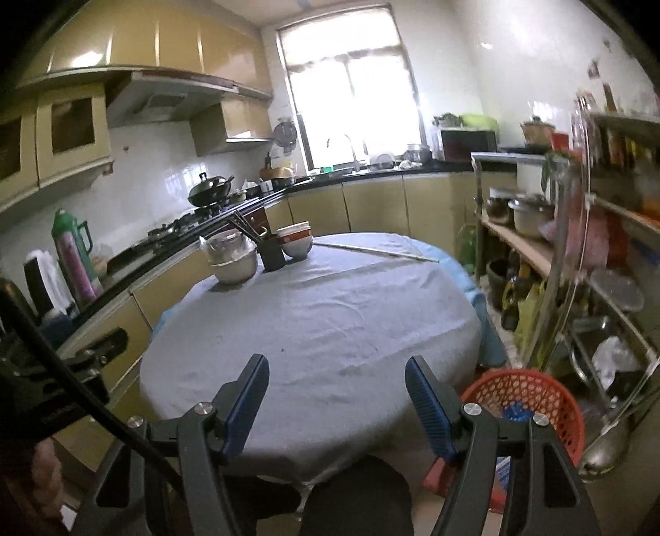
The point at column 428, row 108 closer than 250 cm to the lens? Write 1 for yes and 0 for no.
1
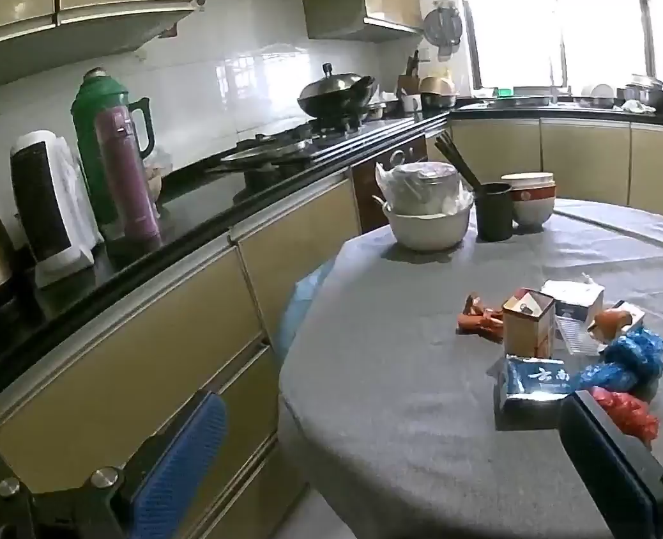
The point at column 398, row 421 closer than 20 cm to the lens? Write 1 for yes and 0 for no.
0
